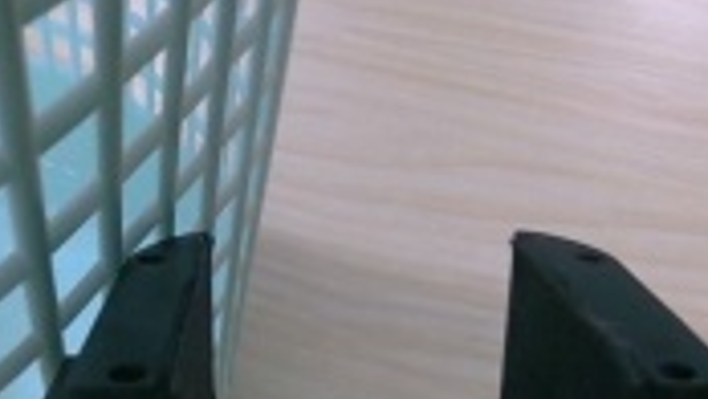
- pixel <34, 230> camera distance: 8.2 cm
- distance from camera to pixel <600, 83>: 30.0 cm
- measured distance pixel <331, 38> to pixel <83, 116>: 23.3 cm
- pixel <331, 38> distance from lens: 31.0 cm
- farther item, pixel <469, 331> vs pixel <83, 116>: pixel <469, 331>
- pixel <217, 79> vs pixel <640, 327> nearer: pixel <640, 327>
